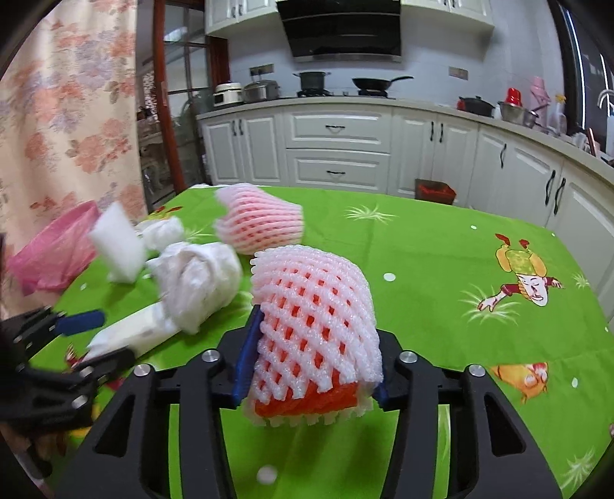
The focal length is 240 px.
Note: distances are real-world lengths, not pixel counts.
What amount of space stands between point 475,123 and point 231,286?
1629 mm

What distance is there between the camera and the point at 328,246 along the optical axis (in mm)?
269

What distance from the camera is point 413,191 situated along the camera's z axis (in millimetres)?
1468

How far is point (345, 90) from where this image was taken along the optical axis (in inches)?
63.89

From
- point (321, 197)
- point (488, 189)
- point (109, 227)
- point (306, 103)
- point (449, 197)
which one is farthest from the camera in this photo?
point (306, 103)

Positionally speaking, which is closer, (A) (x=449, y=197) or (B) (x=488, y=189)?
(B) (x=488, y=189)

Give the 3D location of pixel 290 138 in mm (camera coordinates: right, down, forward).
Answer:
(-127, -811, 1526)

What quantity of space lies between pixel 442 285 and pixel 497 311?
0.067 metres

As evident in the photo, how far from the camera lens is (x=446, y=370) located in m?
0.070

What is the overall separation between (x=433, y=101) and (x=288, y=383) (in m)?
2.141

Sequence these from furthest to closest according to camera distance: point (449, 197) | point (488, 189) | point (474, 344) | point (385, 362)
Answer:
point (449, 197)
point (488, 189)
point (474, 344)
point (385, 362)

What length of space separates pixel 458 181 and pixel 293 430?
1.668 meters

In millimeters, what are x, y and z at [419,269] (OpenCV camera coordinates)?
(115, 17, 227)

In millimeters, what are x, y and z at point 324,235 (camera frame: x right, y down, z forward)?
(20, -23, 288)

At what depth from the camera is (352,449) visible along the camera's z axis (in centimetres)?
10.2

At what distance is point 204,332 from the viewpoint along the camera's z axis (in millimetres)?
180

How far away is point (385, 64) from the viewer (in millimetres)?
1388

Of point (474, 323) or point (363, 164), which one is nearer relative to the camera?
point (474, 323)

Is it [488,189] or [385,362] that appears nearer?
[385,362]

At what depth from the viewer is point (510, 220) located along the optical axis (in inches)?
11.97

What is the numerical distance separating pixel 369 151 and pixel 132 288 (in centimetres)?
151.5

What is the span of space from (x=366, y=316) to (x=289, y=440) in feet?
0.312

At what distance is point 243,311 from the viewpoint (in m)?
0.198
